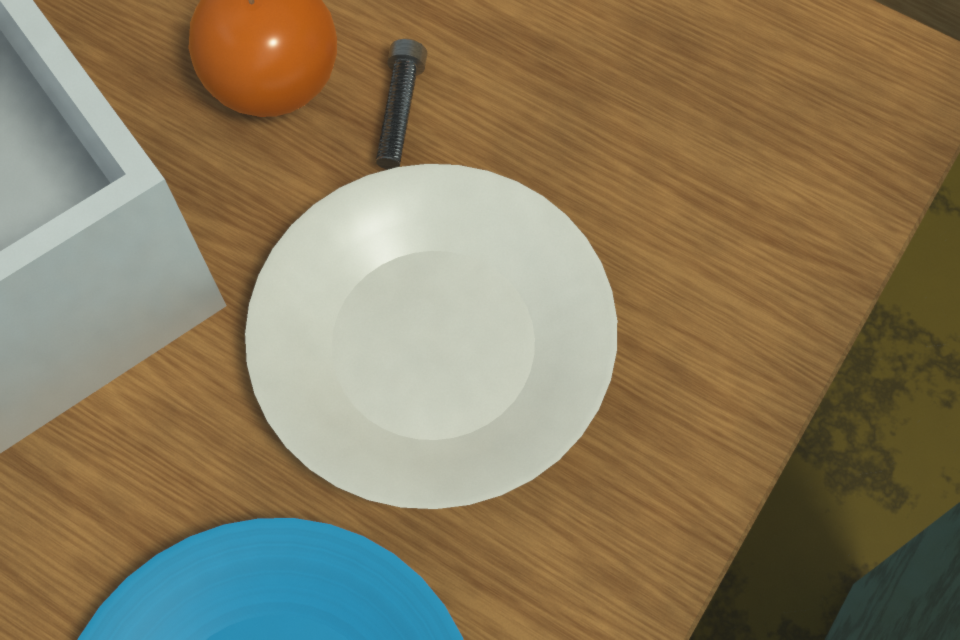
depth at the spot at pixel (737, 245): 0.603 metres.
deeper object, the bolt at (399, 99) vs the spot at pixel (218, 622): The bolt at (399, 99).
further back: the spot at pixel (394, 6) or the spot at pixel (497, 468): The spot at pixel (394, 6).
the spot at pixel (394, 6) distance from the spot at pixel (737, 245): 0.212 metres.
measured depth of the plate at (431, 336): 0.583 metres.
